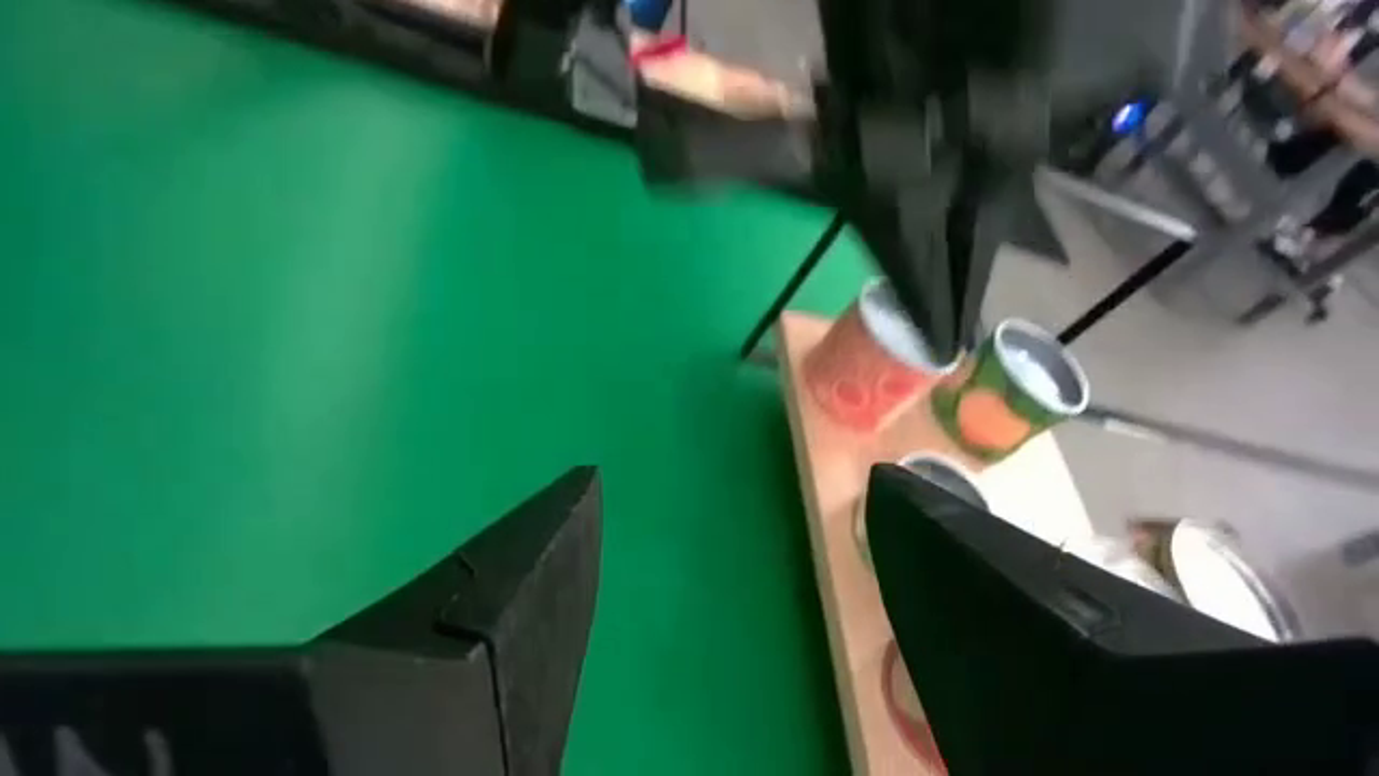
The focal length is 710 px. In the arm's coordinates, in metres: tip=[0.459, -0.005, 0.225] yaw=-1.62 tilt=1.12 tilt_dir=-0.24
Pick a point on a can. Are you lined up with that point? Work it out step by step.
Can: pixel (1018, 389)
Going straight down, the gripper lands: below the image
Offset right in the image ≈ 0.227 m
Offset up in the image ≈ 0.192 m
Image right, in the arm's axes = (cos(yaw), sin(yaw)) = (cos(-1.62), sin(-1.62)) = (-0.049, -0.999)
Image up, in the arm's axes = (-sin(yaw), cos(yaw)) = (0.999, -0.049)
Move = offset right * image right + offset up * image up = 0.227 * (-0.049, -0.999) + 0.192 * (0.999, -0.049) = (0.181, -0.236) m
Target = tip + move = (0.459, -0.005) + (0.181, -0.236) = (0.640, -0.241) m
Distance to move = sqrt(0.181^2 + (-0.236)^2) = 0.297 m
Lined up (within 0.02 m)? 0.297 >= 0.02, so no
